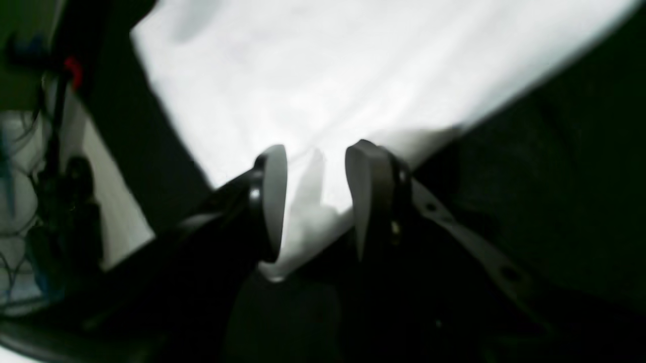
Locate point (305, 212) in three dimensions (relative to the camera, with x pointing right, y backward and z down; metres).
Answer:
(-0.015, -0.181, 0.018)

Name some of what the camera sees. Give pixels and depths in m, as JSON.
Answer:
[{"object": "white cloth", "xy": [328, 75], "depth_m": 0.163}]

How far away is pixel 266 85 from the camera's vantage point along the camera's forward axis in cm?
18.8

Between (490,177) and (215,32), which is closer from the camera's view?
(490,177)

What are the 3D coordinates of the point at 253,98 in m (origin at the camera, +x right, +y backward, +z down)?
(-0.053, -0.195, -0.061)

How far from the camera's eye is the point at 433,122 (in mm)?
136

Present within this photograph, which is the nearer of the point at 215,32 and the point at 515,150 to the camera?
the point at 515,150

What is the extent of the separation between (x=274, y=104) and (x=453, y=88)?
11.2cm

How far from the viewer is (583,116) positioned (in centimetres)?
10.7

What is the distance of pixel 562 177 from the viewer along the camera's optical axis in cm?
11.3

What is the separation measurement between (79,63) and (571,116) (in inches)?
21.50

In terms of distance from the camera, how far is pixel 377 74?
0.482 ft

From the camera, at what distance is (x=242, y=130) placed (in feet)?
0.667

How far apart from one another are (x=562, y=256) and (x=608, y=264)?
0.015 metres

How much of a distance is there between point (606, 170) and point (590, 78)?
3.6cm

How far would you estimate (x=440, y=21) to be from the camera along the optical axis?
0.129m

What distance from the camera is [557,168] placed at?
113 millimetres
